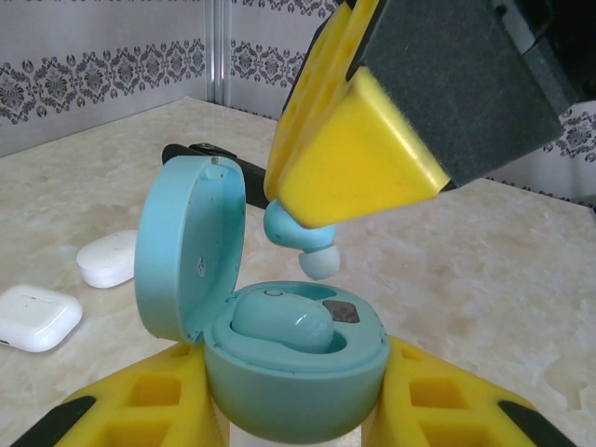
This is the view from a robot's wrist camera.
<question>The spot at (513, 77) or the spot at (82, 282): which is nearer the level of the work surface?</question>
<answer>The spot at (82, 282).</answer>
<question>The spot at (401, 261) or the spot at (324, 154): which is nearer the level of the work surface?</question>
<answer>The spot at (401, 261).</answer>
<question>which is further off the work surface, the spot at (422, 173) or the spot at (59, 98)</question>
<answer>The spot at (422, 173).</answer>
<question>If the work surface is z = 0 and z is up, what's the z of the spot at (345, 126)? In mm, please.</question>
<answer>Approx. 200 millimeters.</answer>
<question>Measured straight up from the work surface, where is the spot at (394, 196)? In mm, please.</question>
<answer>Approx. 185 millimeters.</answer>
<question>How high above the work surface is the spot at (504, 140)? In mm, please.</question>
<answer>Approx. 200 millimeters.</answer>
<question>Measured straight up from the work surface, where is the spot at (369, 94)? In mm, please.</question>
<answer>Approx. 207 millimeters.</answer>
